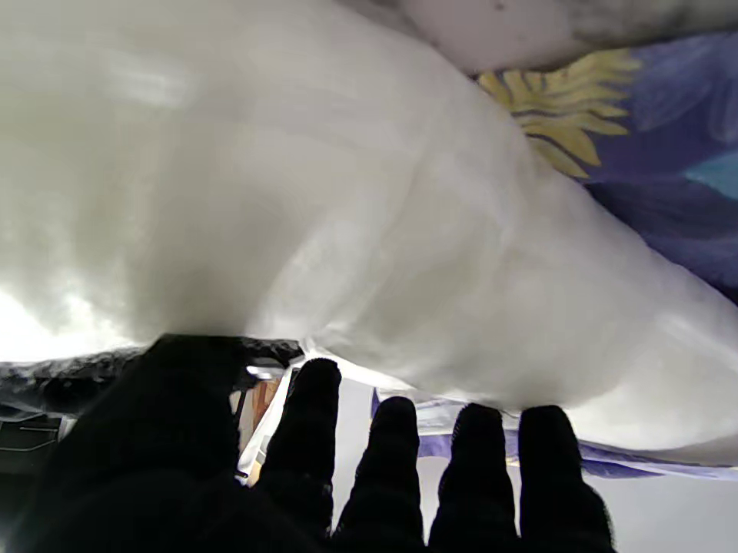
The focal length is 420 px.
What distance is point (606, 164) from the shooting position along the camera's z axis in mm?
109

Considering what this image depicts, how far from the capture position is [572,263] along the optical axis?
10.1 centimetres

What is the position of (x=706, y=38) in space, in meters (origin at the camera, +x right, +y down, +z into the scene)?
(0.065, -0.046, 0.082)

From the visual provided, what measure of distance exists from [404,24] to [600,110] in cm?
5.0

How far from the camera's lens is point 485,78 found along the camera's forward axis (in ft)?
0.34

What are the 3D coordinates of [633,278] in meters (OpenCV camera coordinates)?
(0.070, 0.001, 0.110)

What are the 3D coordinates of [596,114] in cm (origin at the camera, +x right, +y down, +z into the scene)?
(5.5, -3.9, 10.2)

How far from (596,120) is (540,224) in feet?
0.10

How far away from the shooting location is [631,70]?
0.09 m

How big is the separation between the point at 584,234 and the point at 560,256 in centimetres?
1.0

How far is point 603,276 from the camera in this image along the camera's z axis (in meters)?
0.11

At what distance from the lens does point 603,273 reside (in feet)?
0.35

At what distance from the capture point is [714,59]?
0.280 ft

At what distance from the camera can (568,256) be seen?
0.329ft

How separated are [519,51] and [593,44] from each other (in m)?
0.01

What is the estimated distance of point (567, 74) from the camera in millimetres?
97
